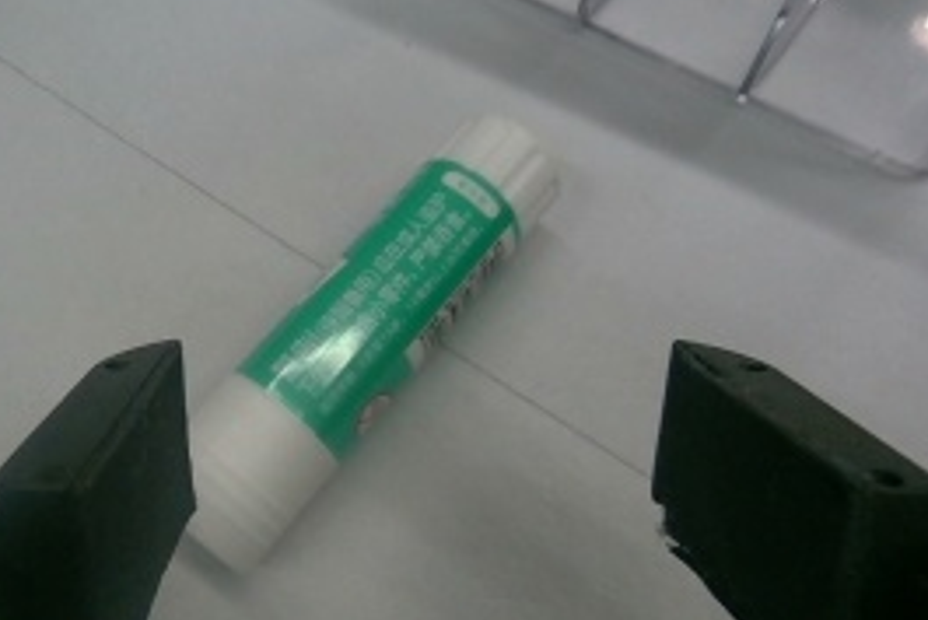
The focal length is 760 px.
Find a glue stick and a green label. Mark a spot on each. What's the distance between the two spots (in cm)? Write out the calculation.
Glue stick: pixel (281, 422), depth ≈ 12.5 cm
Green label: pixel (348, 341), depth ≈ 12.9 cm
Offset across the image ≈ 1.7 cm
Depth offset = 12.9 - 12.5 = 0.4 cm
Total distance = √(offset across the image² + depth offset²) = √(1.7² + 0.4²) = 1.7 cm
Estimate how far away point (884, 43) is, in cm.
16.9
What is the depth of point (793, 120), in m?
0.164
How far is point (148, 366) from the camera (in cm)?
8.8
